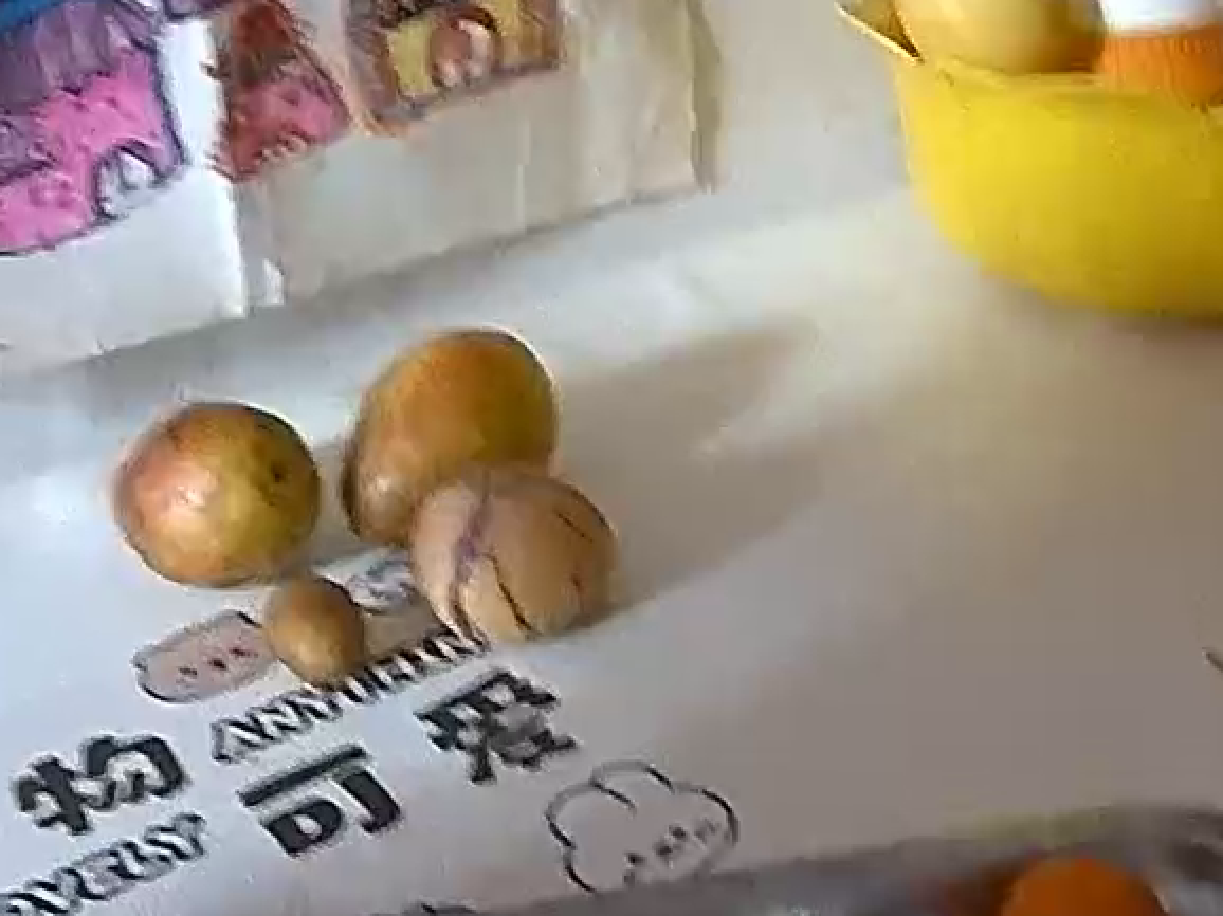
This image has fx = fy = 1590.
**Horizontal position check: is the yellow bowl @ (1094, 195) right or left of the small fruit @ (214, 502) in the image?**
right

**With respect to the picture, does the yellow bowl @ (1094, 195) head down or up to reach the small fruit @ (214, 502)?**
down

**Based on the image, is the small fruit @ (214, 502) less than 3 cm across?**
No

